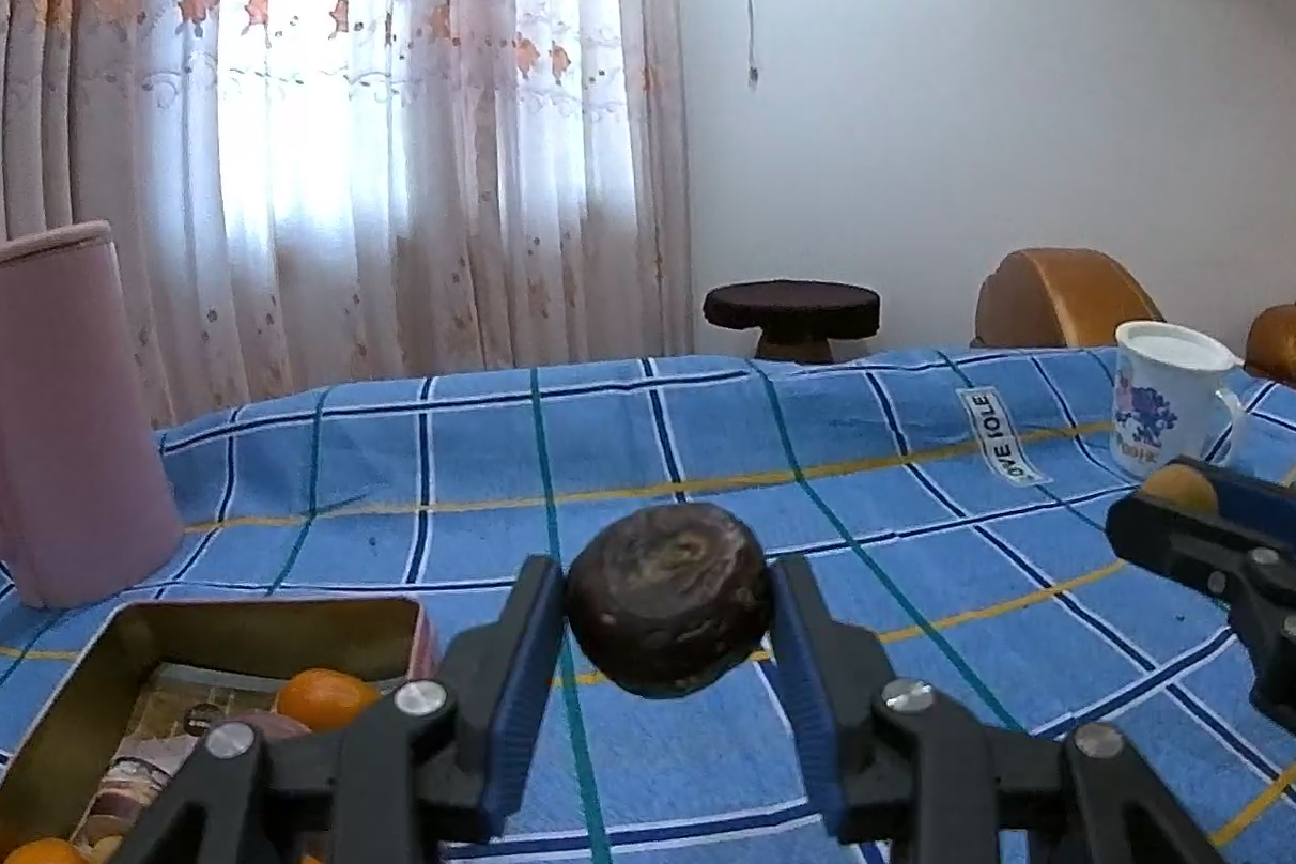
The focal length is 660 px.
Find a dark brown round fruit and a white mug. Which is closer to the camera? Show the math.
Dark brown round fruit: pixel (668, 596), depth ≈ 10.9 cm
White mug: pixel (1173, 398), depth ≈ 34.4 cm
Comparison: 10.9 < 34.4
Answer: dark brown round fruit
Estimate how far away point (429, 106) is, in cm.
125.0
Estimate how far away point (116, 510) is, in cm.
28.2
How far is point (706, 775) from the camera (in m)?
0.195
